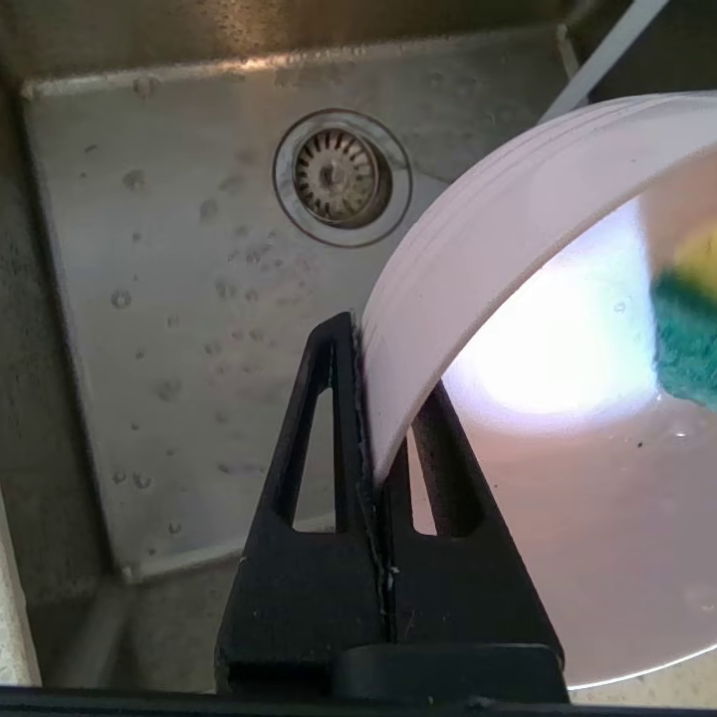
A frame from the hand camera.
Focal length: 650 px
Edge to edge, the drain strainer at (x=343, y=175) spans 115 mm.
